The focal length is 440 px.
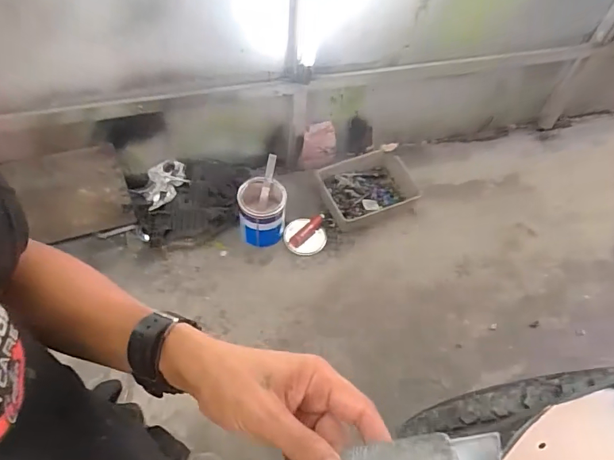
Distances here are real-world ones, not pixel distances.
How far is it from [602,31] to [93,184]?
2.07m

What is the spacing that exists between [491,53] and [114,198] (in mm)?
1672

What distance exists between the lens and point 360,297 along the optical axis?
173.7cm

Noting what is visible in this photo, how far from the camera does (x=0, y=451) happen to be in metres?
0.24

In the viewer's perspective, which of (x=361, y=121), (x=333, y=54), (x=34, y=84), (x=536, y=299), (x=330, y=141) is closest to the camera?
(x=34, y=84)

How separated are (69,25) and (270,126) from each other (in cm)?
80.7

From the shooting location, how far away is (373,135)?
7.247 feet

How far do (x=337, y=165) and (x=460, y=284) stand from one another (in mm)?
745

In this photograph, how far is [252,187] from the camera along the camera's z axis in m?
1.80

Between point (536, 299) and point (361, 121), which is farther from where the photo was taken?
point (361, 121)

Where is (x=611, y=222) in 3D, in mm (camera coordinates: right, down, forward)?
(1328, -34, 1919)

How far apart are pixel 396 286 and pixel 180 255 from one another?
0.87m

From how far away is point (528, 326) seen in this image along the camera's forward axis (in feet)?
5.29

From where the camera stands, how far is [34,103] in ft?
4.91

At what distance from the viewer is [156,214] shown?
5.738 ft

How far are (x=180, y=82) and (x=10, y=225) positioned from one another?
1.50 metres

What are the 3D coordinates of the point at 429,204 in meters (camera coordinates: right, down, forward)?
(0.549, -0.114, 1.969)

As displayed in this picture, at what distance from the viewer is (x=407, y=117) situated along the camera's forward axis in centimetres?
206.8

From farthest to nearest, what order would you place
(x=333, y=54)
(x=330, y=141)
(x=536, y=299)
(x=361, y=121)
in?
1. (x=330, y=141)
2. (x=361, y=121)
3. (x=333, y=54)
4. (x=536, y=299)

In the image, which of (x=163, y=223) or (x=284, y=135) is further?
(x=284, y=135)

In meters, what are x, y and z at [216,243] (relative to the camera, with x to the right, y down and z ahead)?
(-0.364, 0.054, 1.769)

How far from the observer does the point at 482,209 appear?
1.96 m

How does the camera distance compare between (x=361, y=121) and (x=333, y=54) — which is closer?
(x=333, y=54)
